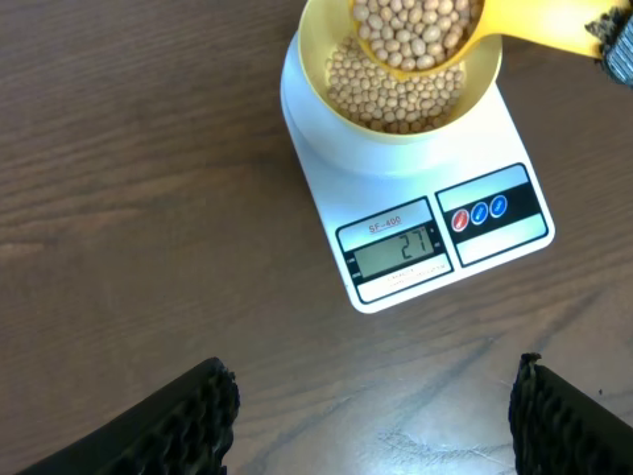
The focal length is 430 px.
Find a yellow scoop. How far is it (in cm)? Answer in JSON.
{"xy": [546, 21], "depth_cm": 16.5}
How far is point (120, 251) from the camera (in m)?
0.308
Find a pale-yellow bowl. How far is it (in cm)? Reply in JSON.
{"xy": [326, 27], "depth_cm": 26.5}
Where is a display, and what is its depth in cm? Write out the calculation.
Location: (408, 246)
Edge pixels: (359, 264), (429, 238)
Apparent size = sqrt((429 - 359)**2 + (264 - 238)**2) = 75 px
Real size ~ 5.1 cm
Distance from the camera = focal length * real size / apparent size = 430 * 5.1 / 75 = 29.2 cm
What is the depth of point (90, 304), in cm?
30.1
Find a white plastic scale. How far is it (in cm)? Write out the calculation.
Location: (431, 205)
Edge pixels: (309, 184), (505, 109)
Apparent size = sqrt((505 - 309)**2 + (184 - 109)**2) = 210 px
Real size ~ 14.9 cm
Distance from the camera = focal length * real size / apparent size = 430 * 14.9 / 210 = 30.5 cm
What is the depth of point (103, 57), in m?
0.333
